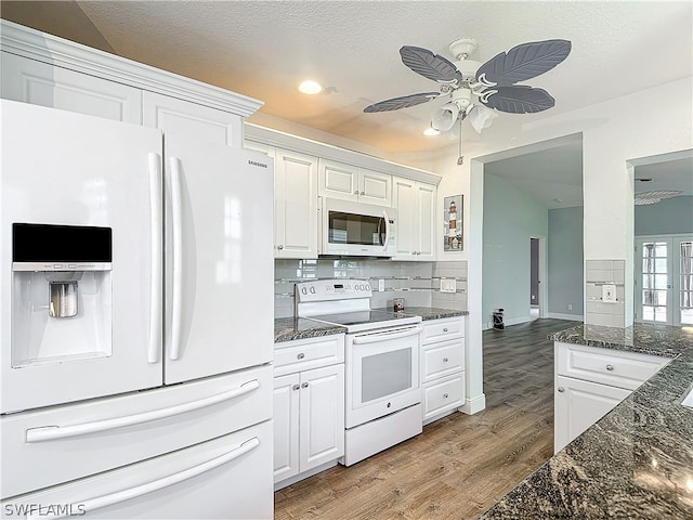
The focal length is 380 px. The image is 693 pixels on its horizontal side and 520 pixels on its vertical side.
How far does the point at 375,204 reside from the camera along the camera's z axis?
3270 mm

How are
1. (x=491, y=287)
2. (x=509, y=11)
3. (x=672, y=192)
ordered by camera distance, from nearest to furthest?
(x=509, y=11)
(x=672, y=192)
(x=491, y=287)

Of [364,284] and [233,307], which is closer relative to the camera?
[233,307]

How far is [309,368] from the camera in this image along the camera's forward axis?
2.34 metres

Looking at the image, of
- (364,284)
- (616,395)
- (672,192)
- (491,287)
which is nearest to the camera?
(616,395)

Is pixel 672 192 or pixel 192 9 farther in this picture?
pixel 672 192

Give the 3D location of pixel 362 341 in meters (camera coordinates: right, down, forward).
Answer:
(0.11, 0.55, 2.55)

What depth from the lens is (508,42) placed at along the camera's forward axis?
202 centimetres

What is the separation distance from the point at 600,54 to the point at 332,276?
2.34m

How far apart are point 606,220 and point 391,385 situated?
197cm

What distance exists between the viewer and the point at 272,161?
177cm

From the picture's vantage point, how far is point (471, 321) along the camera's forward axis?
3.51 metres

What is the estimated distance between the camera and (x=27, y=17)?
5.89 feet

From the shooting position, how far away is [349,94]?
105 inches

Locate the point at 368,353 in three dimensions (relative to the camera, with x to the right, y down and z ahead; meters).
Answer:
(0.15, 0.65, 2.61)

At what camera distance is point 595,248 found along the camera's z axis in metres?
2.78

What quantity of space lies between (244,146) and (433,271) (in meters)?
2.29

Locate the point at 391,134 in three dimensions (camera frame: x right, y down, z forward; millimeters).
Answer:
(416, -1156, 3471)

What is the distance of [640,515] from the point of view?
2.10ft

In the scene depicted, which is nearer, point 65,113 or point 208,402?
point 65,113

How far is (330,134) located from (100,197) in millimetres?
2480

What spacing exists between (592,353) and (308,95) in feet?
8.19

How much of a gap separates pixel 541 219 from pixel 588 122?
6.96m
